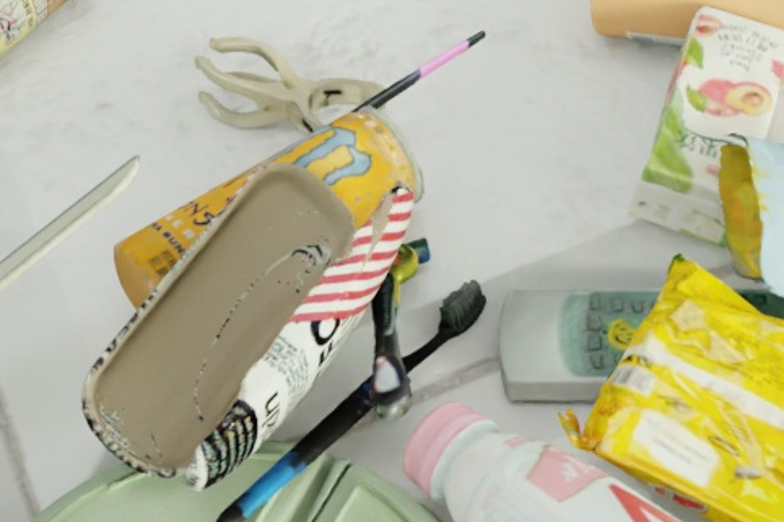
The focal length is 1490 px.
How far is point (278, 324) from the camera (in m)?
0.591
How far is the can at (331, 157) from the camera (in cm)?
71.1
